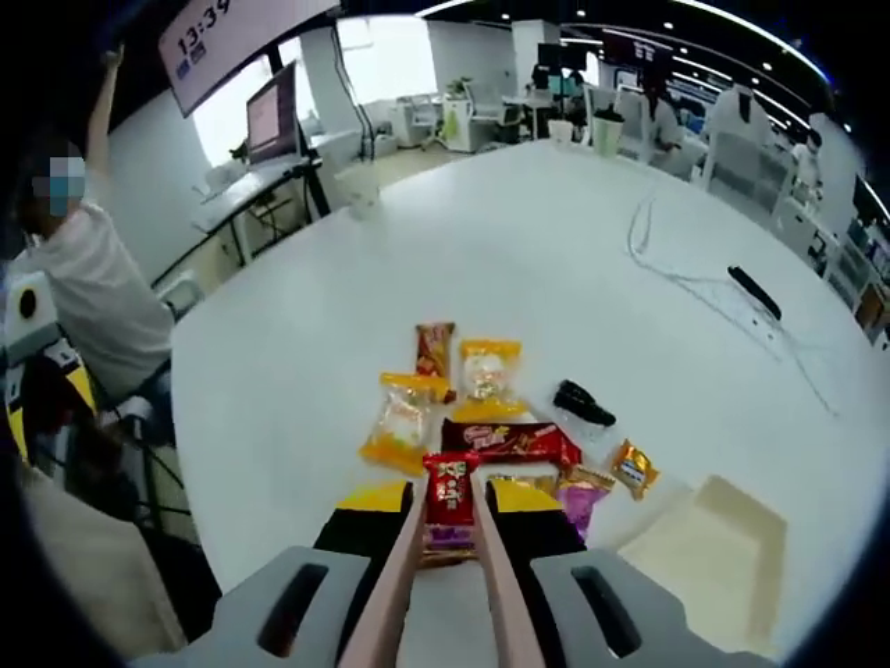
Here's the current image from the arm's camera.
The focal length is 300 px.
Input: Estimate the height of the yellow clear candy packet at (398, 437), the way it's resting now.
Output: 2.2 cm.
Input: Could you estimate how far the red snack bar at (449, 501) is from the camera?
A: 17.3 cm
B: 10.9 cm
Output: B
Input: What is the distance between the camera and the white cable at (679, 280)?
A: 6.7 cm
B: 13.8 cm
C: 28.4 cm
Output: C
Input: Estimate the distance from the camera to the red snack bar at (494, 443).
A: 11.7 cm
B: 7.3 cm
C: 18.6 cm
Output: C
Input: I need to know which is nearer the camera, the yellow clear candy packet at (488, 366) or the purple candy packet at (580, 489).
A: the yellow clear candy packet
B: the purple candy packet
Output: B
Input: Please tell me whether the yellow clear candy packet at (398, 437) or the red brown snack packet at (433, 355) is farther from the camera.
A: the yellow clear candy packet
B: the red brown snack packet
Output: B
